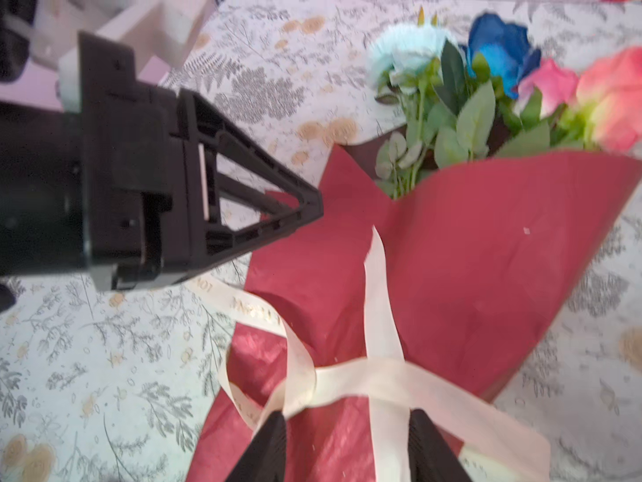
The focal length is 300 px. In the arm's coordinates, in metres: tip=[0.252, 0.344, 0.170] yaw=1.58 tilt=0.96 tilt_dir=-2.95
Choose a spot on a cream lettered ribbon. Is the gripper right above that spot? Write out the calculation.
Cream lettered ribbon: at (400, 388)
Spot straight below the gripper: (383, 423)
Offset right in the picture: about 0.012 m
Offset up in the picture: about 0.017 m
Picture right, in the arm's axes = (cos(yaw), sin(yaw)) = (cos(1.58), sin(1.58)) = (-0.009, 1.000)
Picture up, in the arm's axes = (-sin(yaw), cos(yaw)) = (-1.000, -0.009)
Move = offset right * picture right + offset up * picture up = 0.012 * (-0.009, 1.000) + 0.017 * (-1.000, -0.009) = (-0.017, 0.012) m
New position = tip + move = (0.252, 0.344) + (-0.017, 0.012) = (0.235, 0.356) m
Length of the move = sqrt((-0.017)^2 + 0.012^2) = 0.021 m
Lined up (within 0.02 m)? 0.021 >= 0.02, so no
